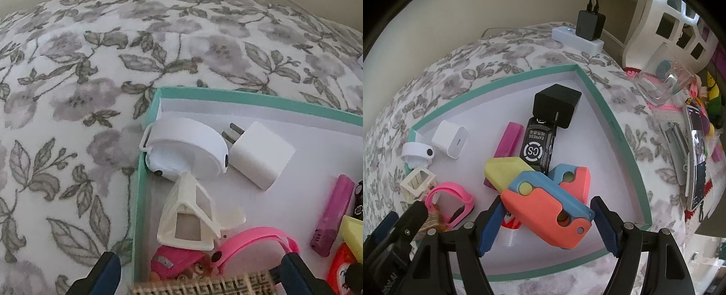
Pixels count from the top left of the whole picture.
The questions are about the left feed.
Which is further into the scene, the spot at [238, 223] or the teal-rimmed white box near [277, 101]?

The teal-rimmed white box near [277, 101]

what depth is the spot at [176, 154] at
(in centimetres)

16.6 centimetres

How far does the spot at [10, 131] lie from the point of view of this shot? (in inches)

8.5 inches

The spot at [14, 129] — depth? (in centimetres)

21.8 centimetres

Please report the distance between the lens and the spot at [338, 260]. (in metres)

0.143 metres

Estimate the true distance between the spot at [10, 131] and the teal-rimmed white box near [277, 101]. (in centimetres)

27.5 centimetres

